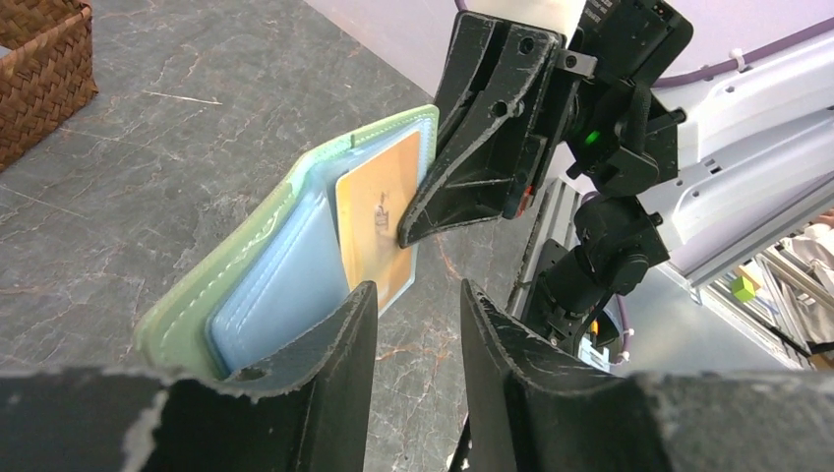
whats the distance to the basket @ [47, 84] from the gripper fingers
12.7in away.
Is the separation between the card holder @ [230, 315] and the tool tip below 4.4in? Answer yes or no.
Yes
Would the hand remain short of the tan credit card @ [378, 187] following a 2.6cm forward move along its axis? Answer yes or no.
Yes
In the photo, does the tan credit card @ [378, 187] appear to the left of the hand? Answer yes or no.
Yes
